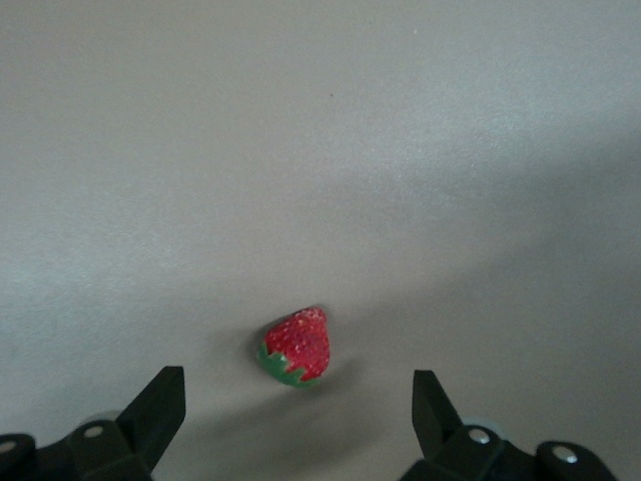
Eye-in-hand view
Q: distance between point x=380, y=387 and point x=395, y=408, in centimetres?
Going straight from point x=380, y=387 to point x=395, y=408 covers 1.4 cm.
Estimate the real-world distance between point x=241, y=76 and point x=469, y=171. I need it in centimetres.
As the crow flies, point x=241, y=76 to point x=469, y=171 is 12.3 cm.
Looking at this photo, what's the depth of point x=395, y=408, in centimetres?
The z-distance from the camera to point x=395, y=408 is 19.7 cm.
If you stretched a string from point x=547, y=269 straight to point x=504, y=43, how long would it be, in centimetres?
Point x=547, y=269 and point x=504, y=43 are 11.9 cm apart.
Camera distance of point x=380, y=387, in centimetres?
The distance from the camera to point x=380, y=387 is 19.6 cm.
